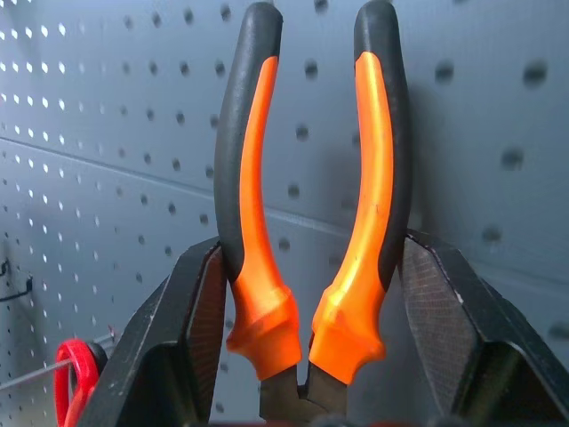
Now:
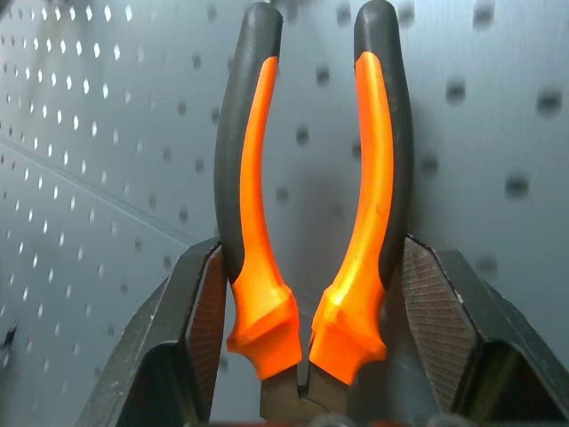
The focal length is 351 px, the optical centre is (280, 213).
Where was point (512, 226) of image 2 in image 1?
[317, 98]
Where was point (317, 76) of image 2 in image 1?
[183, 16]
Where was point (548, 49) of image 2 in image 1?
out of view
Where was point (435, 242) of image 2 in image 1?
on the gripper
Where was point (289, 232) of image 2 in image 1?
[188, 143]
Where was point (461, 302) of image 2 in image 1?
on the gripper
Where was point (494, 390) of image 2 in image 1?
on the gripper
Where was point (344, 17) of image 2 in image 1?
out of view
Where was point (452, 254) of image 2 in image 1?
on the gripper
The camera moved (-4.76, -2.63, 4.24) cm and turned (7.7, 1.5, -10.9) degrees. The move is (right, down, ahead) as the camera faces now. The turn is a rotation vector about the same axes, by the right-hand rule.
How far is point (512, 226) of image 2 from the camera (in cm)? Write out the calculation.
Match in image 1: (317, 98)
Lens distortion: small
Corrected for the turn = (317, 98) rotated by (-7.7, -1.5, 10.9) degrees = (323, 156)
Disparity in x = 323 - 512 = -189 px
Pixels from centre = 323 - 280 = 43 px
Depth = (focal length * move right - pixels from centre * move ahead) / disparity = (351 * (-4.76) - 43 * 4.24) / (-189) = (-1670.76 - 182.32) / (-189) = -1853.08 / (-189) = 9.8 cm
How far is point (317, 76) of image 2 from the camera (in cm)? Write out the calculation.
Match in image 1: (183, 16)
Lens distortion: small
Corrected for the turn = (183, 16) rotated by (-7.7, -1.5, 10.9) degrees = (212, 58)
Disparity in x = 212 - 317 = -105 px
Pixels from centre = 212 - 280 = -68 px
Depth = (focal length * move right - pixels from centre * move ahead) / disparity = (351 * (-4.76) - (-68) * 4.24) / (-105) = (-1670.76 - (-288.32)) / (-105) = -1382.44 / (-105) = 13.2 cm
